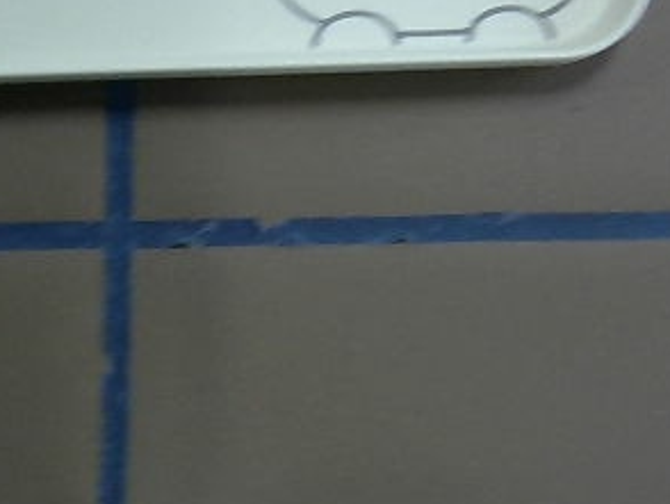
### What distance is the spot at 301,489 from the camera at?
1: 54 cm
2: 83 cm
3: 35 cm
3: 35 cm

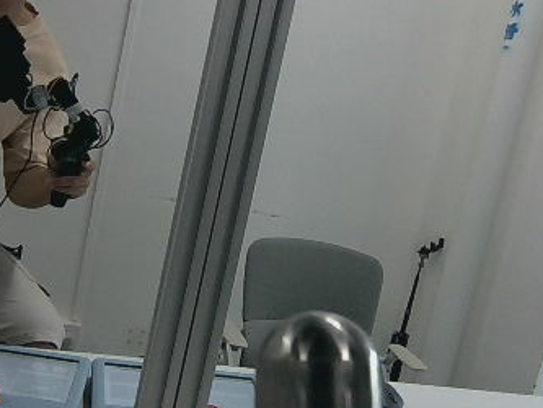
### What distance is the spot at 79,283 from the camera at?
1: 451 cm
2: 264 cm
2: 264 cm

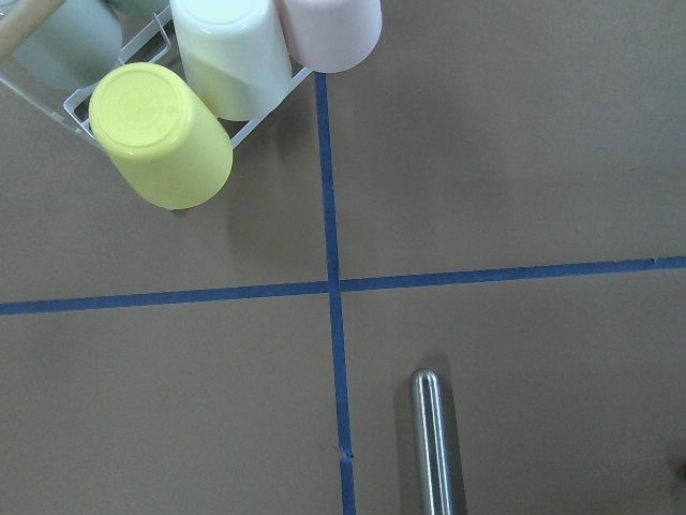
### What distance is the spot at 5,261 from the camera at?
1: 94 cm
2: 42 cm
3: 63 cm
2: 42 cm

